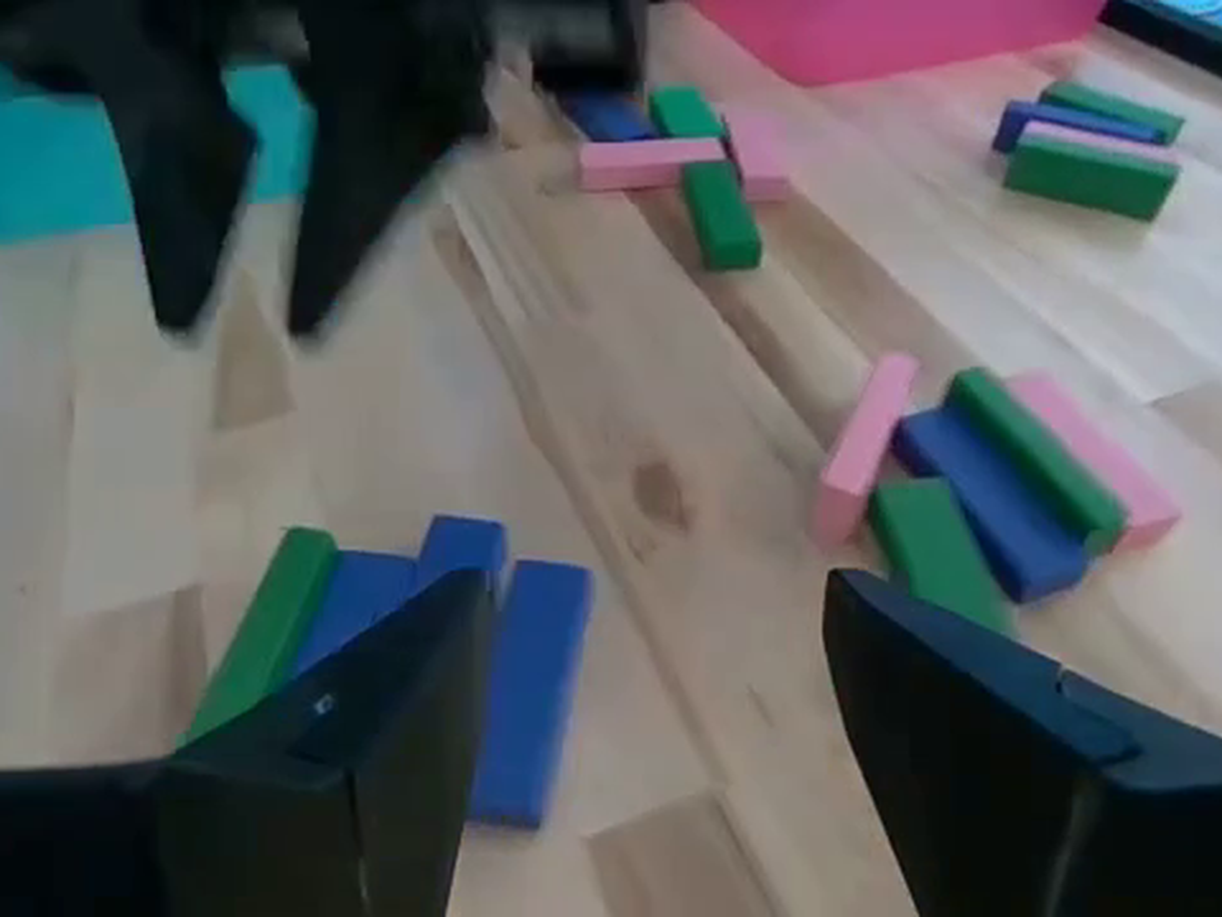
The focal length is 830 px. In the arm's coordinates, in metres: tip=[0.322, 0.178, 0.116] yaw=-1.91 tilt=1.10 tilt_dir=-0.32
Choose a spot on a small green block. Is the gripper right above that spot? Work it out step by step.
Small green block: at (935, 561)
Going straight down, the gripper lands at: (667, 888)
Offset right in the image: about 0.087 m
Offset up in the image: about 0.089 m
Image right, in the arm's axes = (cos(yaw), sin(yaw)) = (cos(-1.91), sin(-1.91)) = (-0.333, -0.943)
Image up, in the arm's axes = (-sin(yaw), cos(yaw)) = (0.943, -0.333)
Move = offset right * image right + offset up * image up = 0.087 * (-0.333, -0.943) + 0.089 * (0.943, -0.333) = (0.055, -0.112) m
New position = tip + move = (0.322, 0.178) + (0.055, -0.112) = (0.377, 0.066) m
Distance to move = sqrt(0.055^2 + (-0.112)^2) = 0.125 m
Lined up (within 0.02 m)? 0.125 >= 0.02, so no
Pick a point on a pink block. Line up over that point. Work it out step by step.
Pink block: at (1151, 510)
Going straight down, the gripper lands at: (667, 888)
Offset right in the image: about 0.160 m
Offset up in the image: about 0.105 m
Image right, in the arm's axes = (cos(yaw), sin(yaw)) = (cos(-1.91), sin(-1.91)) = (-0.333, -0.943)
Image up, in the arm's axes = (-sin(yaw), cos(yaw)) = (0.943, -0.333)
Move = offset right * image right + offset up * image up = 0.160 * (-0.333, -0.943) + 0.105 * (0.943, -0.333) = (0.046, -0.186) m
New position = tip + move = (0.322, 0.178) + (0.046, -0.186) = (0.368, -0.008) m
Distance to move = sqrt(0.046^2 + (-0.186)^2) = 0.192 m
Already lined up (within 0.02 m)? 0.192 >= 0.02, so no
